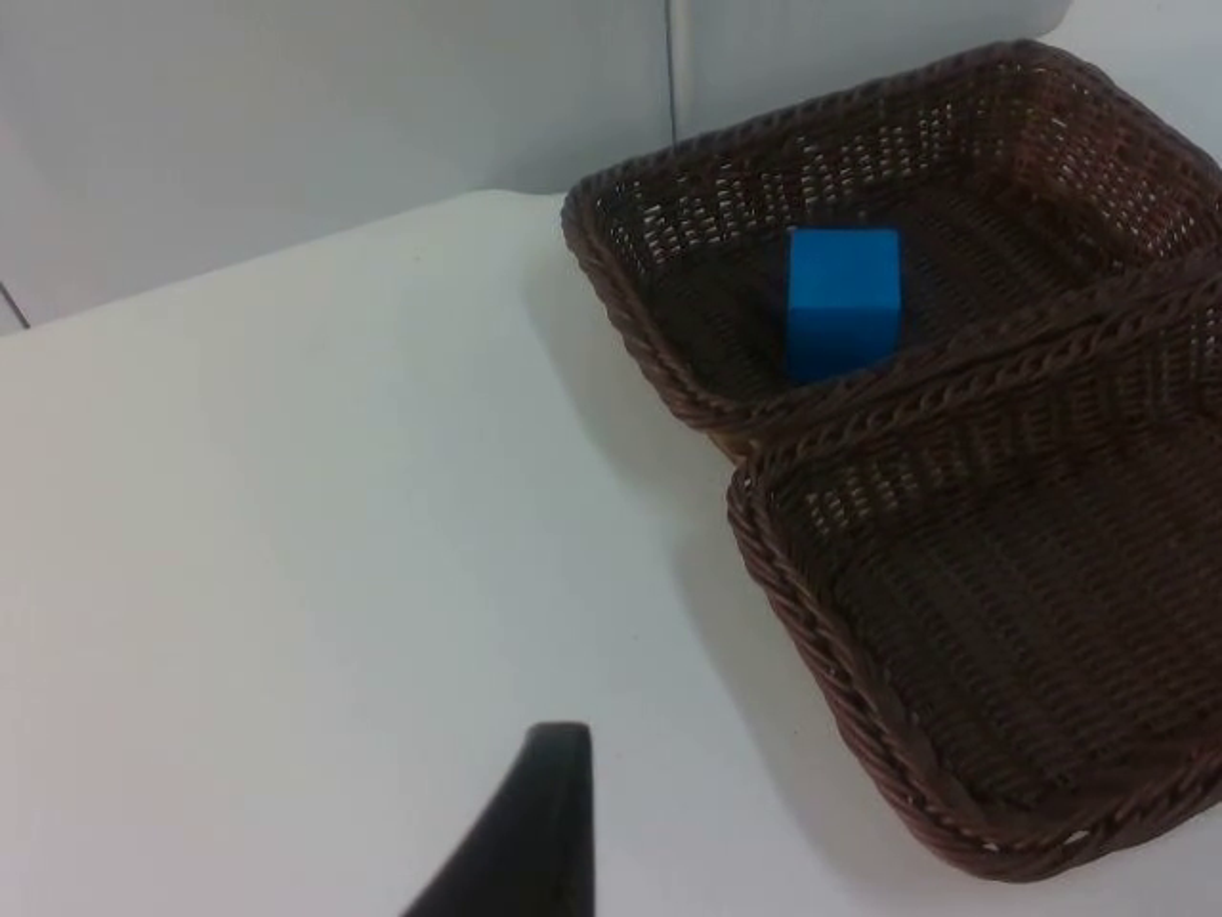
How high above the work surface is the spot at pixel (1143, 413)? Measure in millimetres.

25

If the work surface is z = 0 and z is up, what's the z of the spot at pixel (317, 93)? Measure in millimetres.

88

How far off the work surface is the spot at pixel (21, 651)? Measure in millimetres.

0

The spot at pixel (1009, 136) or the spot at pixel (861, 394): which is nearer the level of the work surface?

spot at pixel (1009, 136)

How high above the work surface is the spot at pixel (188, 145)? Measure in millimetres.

79

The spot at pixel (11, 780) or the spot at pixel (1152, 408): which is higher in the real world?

spot at pixel (1152, 408)

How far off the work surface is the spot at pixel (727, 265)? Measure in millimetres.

16

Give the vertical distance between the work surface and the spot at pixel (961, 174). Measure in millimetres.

18

